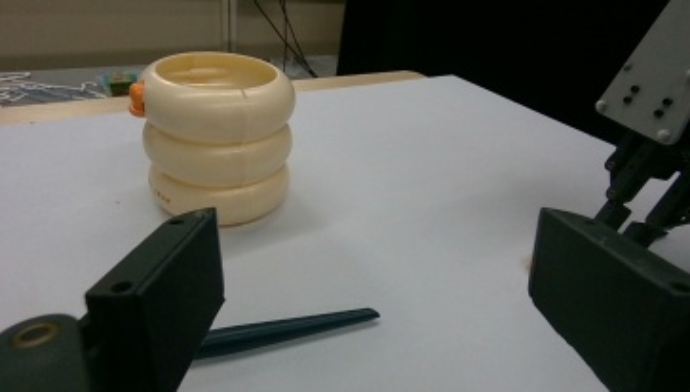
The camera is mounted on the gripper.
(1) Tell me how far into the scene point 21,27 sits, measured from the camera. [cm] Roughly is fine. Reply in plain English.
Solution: The depth of point 21,27 is 128 centimeters.
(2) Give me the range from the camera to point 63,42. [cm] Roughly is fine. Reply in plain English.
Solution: The range from the camera to point 63,42 is 136 centimeters.
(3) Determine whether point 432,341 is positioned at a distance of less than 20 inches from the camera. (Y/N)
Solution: Y.
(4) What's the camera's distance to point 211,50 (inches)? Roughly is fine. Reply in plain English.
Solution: The range from the camera to point 211,50 is 64 inches.
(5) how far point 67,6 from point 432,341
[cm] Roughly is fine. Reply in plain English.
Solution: The distance from point 67,6 to point 432,341 is 158 centimeters.
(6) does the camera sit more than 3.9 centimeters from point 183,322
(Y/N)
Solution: Y.
